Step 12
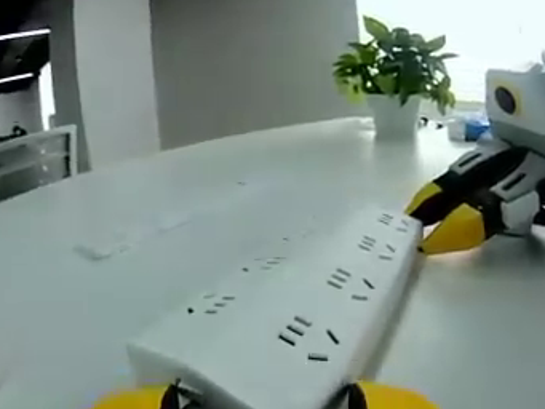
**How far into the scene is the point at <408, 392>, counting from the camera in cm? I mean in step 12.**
About 8.9 centimetres.

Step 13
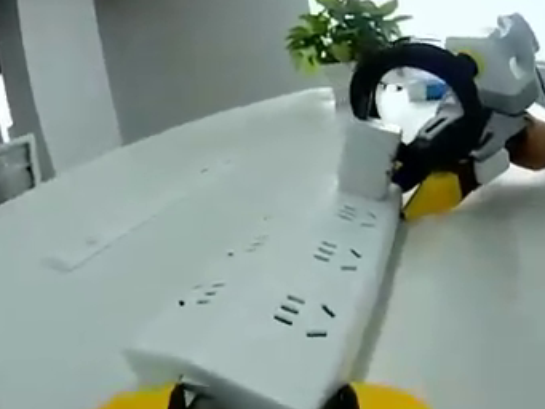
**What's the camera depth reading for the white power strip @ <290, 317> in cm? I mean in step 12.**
The white power strip @ <290, 317> sits about 13.2 centimetres away.

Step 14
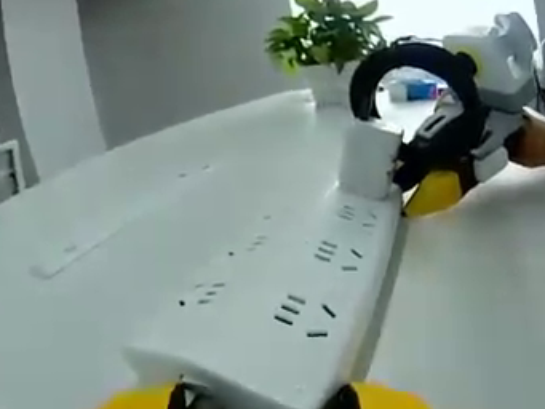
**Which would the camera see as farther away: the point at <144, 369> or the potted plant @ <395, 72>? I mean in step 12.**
Probably the potted plant @ <395, 72>.

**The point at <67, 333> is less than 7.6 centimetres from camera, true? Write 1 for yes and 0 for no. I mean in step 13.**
0

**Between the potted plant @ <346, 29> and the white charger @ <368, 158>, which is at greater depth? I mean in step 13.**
The potted plant is further.

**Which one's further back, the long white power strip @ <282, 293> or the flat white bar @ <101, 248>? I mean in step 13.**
The more distant is the flat white bar.

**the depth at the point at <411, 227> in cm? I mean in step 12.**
That's 23.2 centimetres.

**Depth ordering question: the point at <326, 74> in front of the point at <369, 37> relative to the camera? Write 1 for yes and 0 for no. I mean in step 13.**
0

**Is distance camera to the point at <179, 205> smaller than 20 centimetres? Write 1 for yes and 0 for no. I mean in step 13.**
0

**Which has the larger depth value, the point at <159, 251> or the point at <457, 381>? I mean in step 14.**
The point at <159, 251>.

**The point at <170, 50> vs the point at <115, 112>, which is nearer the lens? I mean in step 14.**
The point at <170, 50> is the nearer one.

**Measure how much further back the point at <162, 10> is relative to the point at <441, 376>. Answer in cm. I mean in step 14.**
236.3 centimetres more distance.

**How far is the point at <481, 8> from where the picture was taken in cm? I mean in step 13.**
Around 160.8 centimetres.

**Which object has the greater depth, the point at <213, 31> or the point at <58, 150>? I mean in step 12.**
The point at <213, 31> is further.

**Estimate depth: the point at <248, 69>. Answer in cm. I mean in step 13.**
The depth is 249.4 centimetres.

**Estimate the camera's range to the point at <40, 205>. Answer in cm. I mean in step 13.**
Close to 48.9 centimetres.

